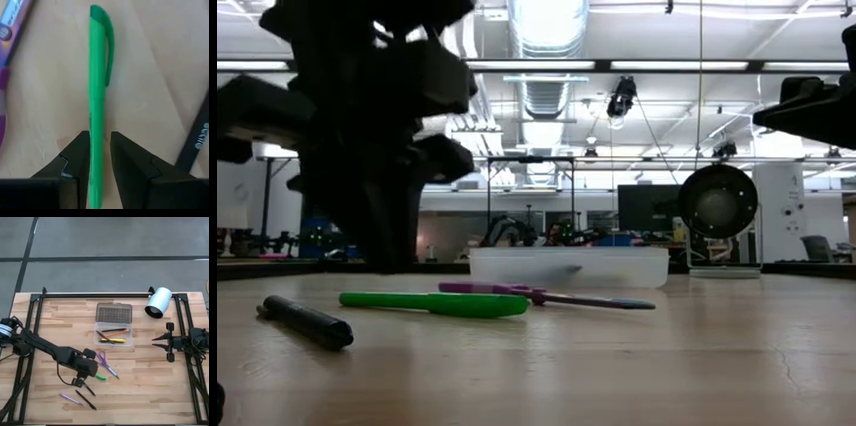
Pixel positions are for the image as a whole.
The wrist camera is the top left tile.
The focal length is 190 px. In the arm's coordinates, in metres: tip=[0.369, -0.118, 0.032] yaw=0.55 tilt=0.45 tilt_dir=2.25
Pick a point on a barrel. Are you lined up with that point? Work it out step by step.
Barrel: pixel (97, 124)
Spot straight below the gripper: (99, 137)
Gap right in the picture ~ -0.001 m
Gap up in the picture ~ 0.008 m
Picture right, in the arm's axes = (cos(yaw), sin(yaw)) = (cos(0.55), sin(0.55)) = (0.853, 0.523)
Picture up, in the arm's axes = (-sin(yaw), cos(yaw)) = (-0.523, 0.853)
Move = gap right * picture right + gap up * picture up = -0.001 * (0.853, 0.523) + 0.008 * (-0.523, 0.853) = (-0.005, 0.006) m
New position = tip + move = (0.369, -0.118) + (-0.005, 0.006) = (0.364, -0.112) m
Distance to move = sqrt((-0.005)**2 + 0.006**2) = 0.008 m
Lined up (within 0.02 m)? 0.008 < 0.02, so yes
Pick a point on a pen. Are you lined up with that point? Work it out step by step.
Pen: pixel (99, 70)
Spot straight below the gripper: (99, 137)
Gap right in the picture ~ 0.001 m
Gap up in the picture ~ 0.045 m
Picture right, in the arm's axes = (cos(yaw), sin(yaw)) = (cos(0.55), sin(0.55)) = (0.853, 0.523)
Picture up, in the arm's axes = (-sin(yaw), cos(yaw)) = (-0.523, 0.853)
Move = gap right * picture right + gap up * picture up = 0.001 * (0.853, 0.523) + 0.045 * (-0.523, 0.853) = (-0.023, 0.039) m
New position = tip + move = (0.369, -0.118) + (-0.023, 0.039) = (0.346, -0.079) m
Distance to move = sqrt((-0.023)**2 + 0.039**2) = 0.045 m
Lined up (within 0.02 m)? 0.045 >= 0.02, so no
